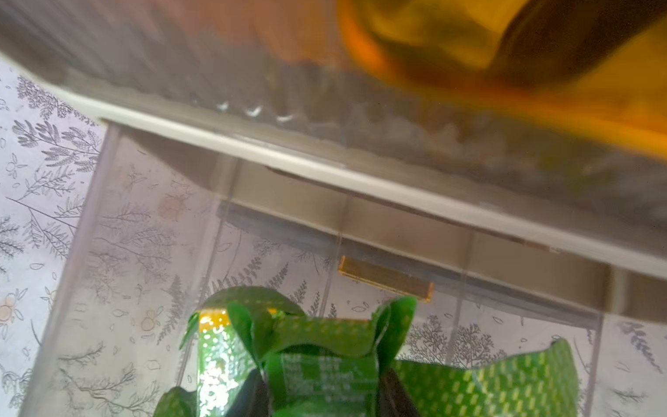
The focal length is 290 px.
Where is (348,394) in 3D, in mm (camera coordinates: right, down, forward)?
(4, 45, 76)

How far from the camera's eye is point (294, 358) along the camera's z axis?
0.077 m

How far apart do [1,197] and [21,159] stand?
33 millimetres

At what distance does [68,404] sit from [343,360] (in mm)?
250

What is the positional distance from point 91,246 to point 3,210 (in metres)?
0.086

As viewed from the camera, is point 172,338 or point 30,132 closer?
point 172,338

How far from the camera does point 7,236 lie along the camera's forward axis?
227mm

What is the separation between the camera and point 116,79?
60mm

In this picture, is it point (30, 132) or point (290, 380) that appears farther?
point (30, 132)

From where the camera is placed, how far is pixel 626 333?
20.7 centimetres

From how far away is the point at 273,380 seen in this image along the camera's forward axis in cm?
7.7

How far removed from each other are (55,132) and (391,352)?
1.051 feet

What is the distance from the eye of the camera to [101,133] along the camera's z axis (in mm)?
245

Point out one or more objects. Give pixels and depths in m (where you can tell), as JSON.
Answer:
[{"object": "gold handle", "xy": [387, 279]}, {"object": "green cookie", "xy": [323, 408], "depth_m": 0.075}]

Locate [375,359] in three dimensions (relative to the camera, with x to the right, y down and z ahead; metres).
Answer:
(0.011, 0.038, 0.079)

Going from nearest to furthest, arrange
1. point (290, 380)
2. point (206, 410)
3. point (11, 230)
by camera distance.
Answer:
point (290, 380) < point (206, 410) < point (11, 230)

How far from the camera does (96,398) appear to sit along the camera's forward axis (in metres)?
0.201

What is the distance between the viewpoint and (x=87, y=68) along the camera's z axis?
59 millimetres
